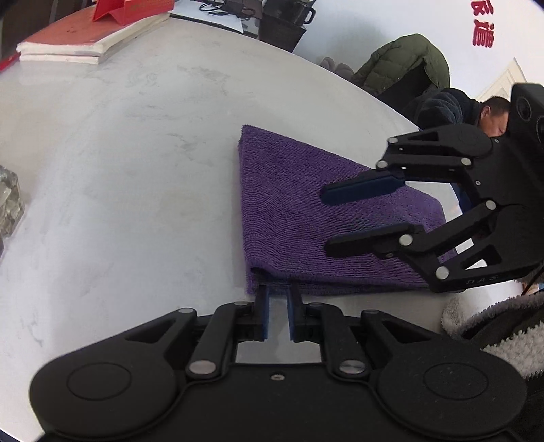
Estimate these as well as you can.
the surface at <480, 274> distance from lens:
0.101 m
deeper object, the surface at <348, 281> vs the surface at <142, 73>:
The surface at <142, 73>
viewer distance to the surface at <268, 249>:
0.173 m
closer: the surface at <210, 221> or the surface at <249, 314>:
The surface at <249, 314>
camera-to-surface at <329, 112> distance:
0.372 m
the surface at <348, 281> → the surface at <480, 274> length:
0.105 m
